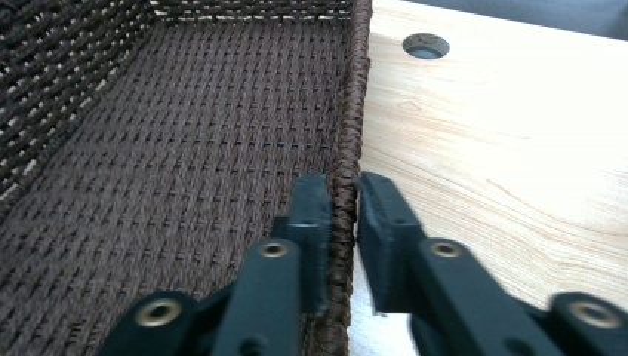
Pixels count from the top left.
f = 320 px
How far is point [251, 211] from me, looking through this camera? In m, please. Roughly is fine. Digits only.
0.23

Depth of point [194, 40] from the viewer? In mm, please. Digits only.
353

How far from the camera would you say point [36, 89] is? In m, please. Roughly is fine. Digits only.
0.25

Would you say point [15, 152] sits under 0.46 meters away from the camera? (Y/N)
Y

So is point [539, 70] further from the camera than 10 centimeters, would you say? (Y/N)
Y

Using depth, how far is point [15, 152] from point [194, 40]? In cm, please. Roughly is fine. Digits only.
20

